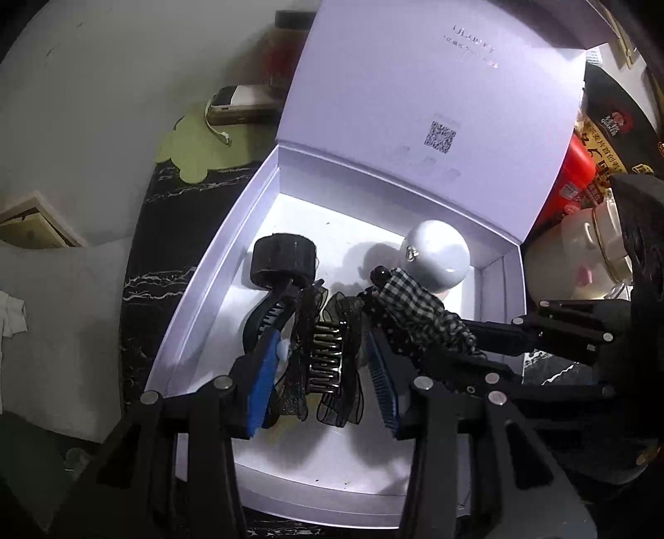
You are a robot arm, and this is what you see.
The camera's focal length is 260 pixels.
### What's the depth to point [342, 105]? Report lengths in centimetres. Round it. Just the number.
15

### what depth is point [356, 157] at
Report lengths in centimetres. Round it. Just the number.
17

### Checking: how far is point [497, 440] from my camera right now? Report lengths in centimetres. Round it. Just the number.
5

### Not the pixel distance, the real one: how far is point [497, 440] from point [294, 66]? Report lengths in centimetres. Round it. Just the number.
31

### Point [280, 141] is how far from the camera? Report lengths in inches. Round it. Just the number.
7

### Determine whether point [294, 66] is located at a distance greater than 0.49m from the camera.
no

